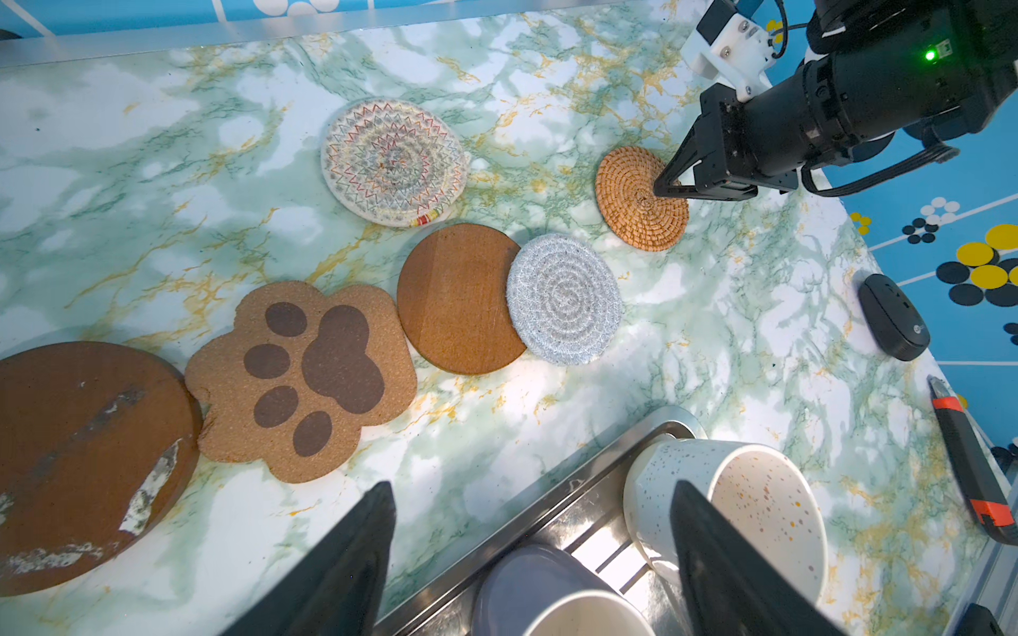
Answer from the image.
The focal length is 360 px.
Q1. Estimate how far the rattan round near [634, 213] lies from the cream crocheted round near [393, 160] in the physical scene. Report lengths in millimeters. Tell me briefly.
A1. Looks like 221 mm.

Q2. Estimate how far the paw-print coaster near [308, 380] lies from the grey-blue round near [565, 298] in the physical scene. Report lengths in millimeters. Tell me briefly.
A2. Looks like 189 mm.

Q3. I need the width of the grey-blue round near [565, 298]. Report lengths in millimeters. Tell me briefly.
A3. The grey-blue round near [565, 298]: about 103 mm.

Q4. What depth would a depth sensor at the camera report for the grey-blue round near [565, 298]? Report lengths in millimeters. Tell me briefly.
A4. 291 mm.

